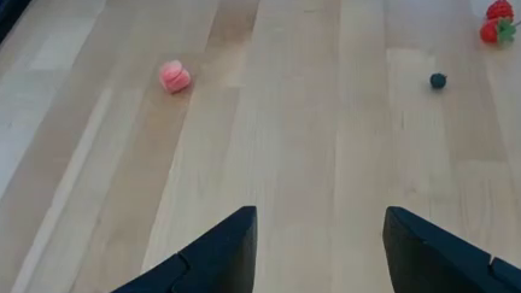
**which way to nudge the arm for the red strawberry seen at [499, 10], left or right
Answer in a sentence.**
Aligning the TCP with the red strawberry seen at [499, 10] requires a shift to the right.

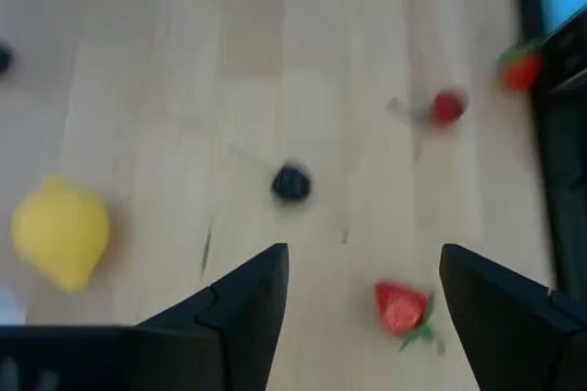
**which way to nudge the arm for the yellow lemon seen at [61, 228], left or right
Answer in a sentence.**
Aligning the TCP with the yellow lemon seen at [61, 228] requires a shift to the left.

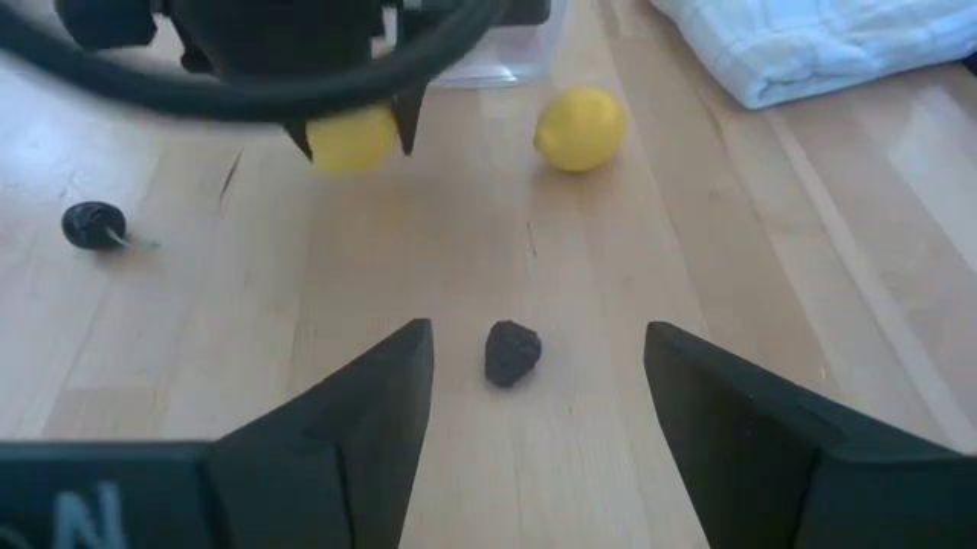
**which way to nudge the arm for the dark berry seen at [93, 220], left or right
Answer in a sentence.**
Aligning the TCP with the dark berry seen at [93, 220] requires a shift to the left.

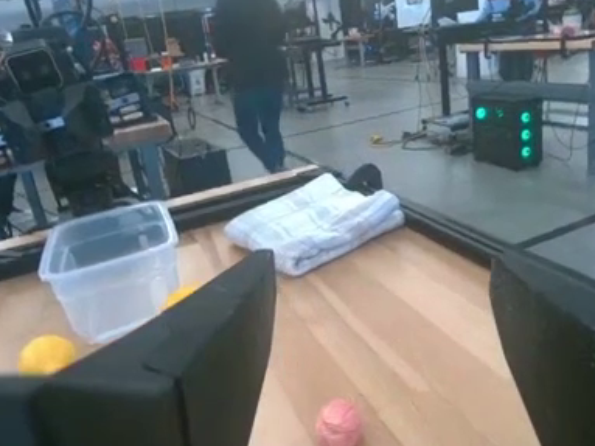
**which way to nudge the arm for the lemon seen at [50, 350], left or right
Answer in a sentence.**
Aligning the TCP with the lemon seen at [50, 350] requires a shift to the left.

